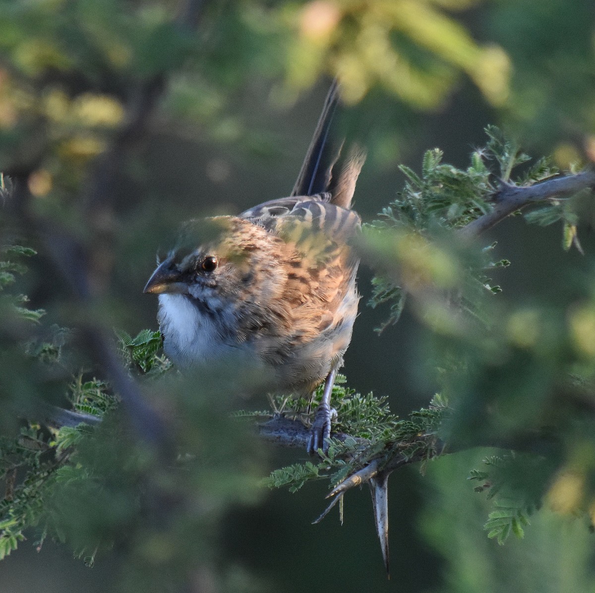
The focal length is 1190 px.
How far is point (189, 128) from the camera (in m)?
0.201
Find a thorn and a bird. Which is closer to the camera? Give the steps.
Thorn: pixel (382, 512), depth ≈ 28.5 cm
Bird: pixel (271, 280), depth ≈ 37.4 cm
Depths: 28.5 < 37.4
Closer to the camera: thorn
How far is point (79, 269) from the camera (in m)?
0.196
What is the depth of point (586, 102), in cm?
19.3
